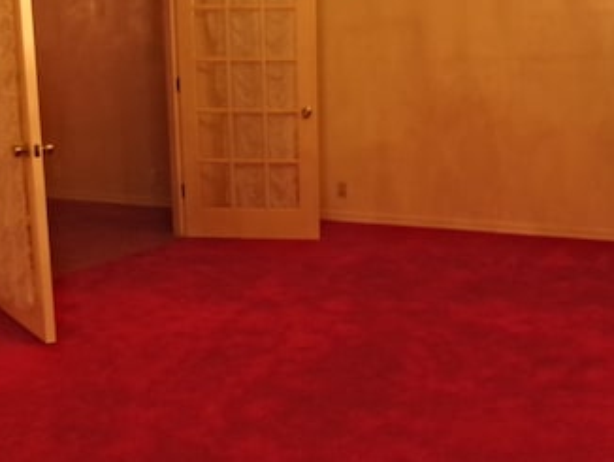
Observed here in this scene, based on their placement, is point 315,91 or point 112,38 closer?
point 315,91

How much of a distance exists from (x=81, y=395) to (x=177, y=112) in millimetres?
3160

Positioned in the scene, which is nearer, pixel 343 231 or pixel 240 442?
pixel 240 442

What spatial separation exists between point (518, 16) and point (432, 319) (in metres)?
2.70

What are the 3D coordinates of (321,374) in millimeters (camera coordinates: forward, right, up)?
(3794, 63, -608)

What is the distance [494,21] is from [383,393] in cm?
356

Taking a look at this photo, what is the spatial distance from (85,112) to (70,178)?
615 millimetres

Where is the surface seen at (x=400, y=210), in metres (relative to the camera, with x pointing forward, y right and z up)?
(6.80, 0.72, 0.16)

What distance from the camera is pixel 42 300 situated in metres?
4.26

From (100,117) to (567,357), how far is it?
5.16 m

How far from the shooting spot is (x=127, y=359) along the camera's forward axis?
13.3 feet

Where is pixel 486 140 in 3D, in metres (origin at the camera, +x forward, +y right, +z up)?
(6.41, 1.32, 0.66)

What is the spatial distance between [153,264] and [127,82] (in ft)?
8.45

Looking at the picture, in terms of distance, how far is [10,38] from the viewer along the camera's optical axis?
418cm

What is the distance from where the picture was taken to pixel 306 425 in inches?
130

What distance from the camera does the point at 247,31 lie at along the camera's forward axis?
20.7 feet

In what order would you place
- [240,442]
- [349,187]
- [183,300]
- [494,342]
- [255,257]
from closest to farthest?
[240,442] → [494,342] → [183,300] → [255,257] → [349,187]

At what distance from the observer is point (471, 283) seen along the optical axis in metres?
5.12

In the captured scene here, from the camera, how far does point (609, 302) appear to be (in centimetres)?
466

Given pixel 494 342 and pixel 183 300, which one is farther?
pixel 183 300

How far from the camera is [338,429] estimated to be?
3.26m

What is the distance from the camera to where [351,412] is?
341 cm

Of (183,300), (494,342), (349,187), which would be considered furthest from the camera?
(349,187)
